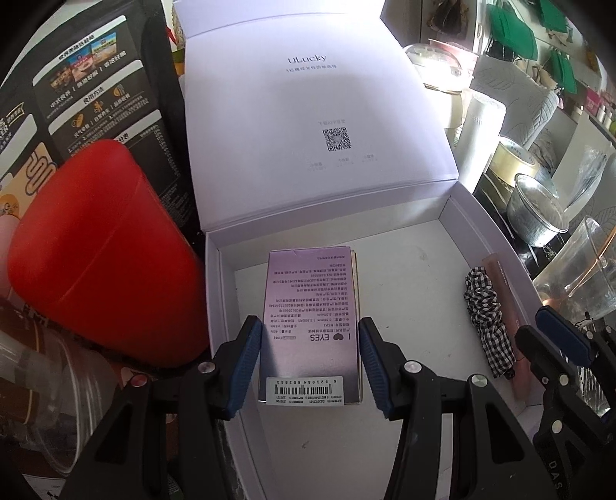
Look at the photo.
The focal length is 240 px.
* **camera depth of the spot at pixel column 320, row 113:** 157 millimeters
* **the spot at pixel column 193, row 259 / the spot at pixel column 354, row 235 distance:** 134 millimeters
* **viewer distance to the spot at pixel column 308, row 419:** 135 millimeters
* **farther object (the spot at pixel column 107, row 252 | the spot at pixel column 165, row 141):** The spot at pixel column 165, row 141
